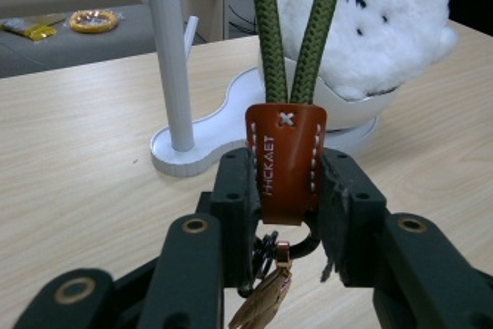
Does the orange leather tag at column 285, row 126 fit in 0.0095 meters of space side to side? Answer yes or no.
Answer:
No
